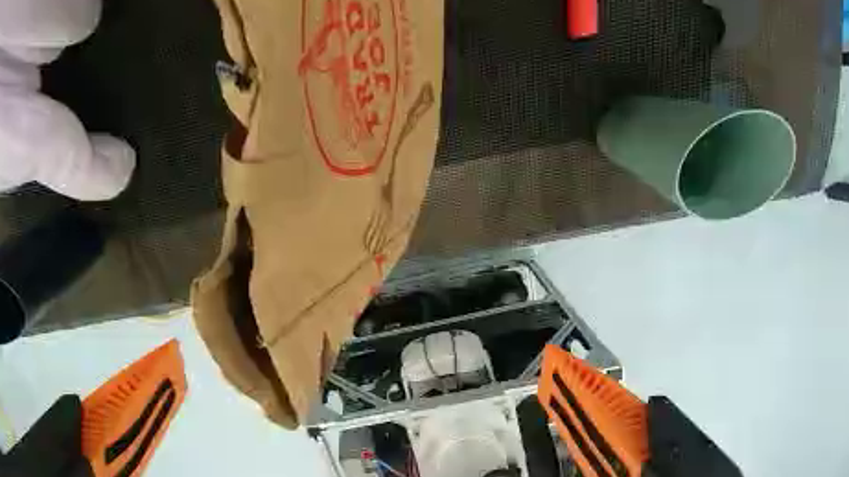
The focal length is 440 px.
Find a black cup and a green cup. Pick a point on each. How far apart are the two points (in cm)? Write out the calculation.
Black cup: pixel (41, 260), depth ~ 45.8 cm
Green cup: pixel (721, 159), depth ~ 39.7 cm
Offset in the image plane ~ 66.8 cm
Depth offset = 45.8 - 39.7 = 6.1 cm
Total distance = sqrt(offset in the image plane**2 + depth offset**2) = sqrt(66.8**2 + 6.1**2) = 67.1 cm
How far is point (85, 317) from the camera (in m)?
0.615
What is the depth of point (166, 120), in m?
0.504
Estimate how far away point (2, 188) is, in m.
0.425
